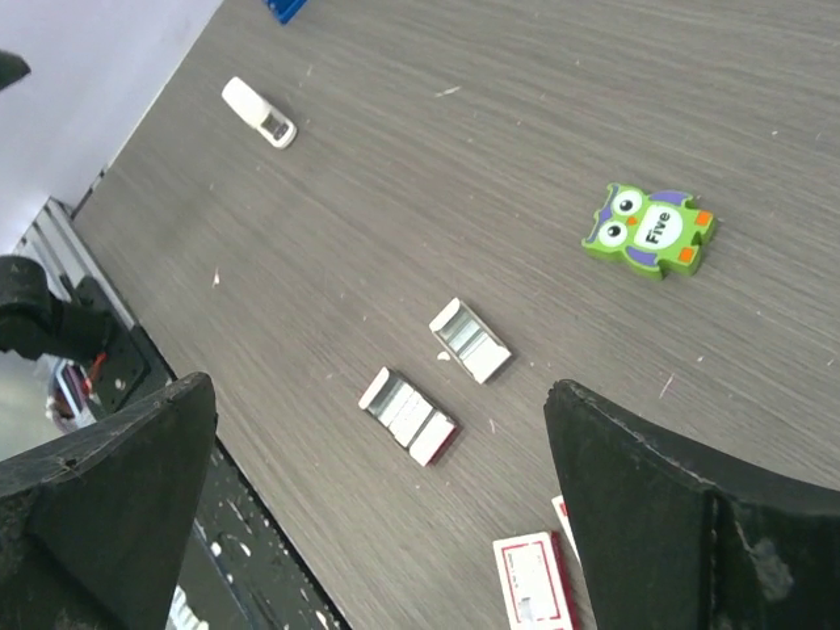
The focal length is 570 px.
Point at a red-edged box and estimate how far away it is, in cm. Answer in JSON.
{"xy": [526, 554], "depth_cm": 34.0}
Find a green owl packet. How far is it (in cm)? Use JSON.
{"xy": [650, 232], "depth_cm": 35.5}
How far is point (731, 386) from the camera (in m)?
0.325
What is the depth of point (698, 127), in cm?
37.7
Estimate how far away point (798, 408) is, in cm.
30.6
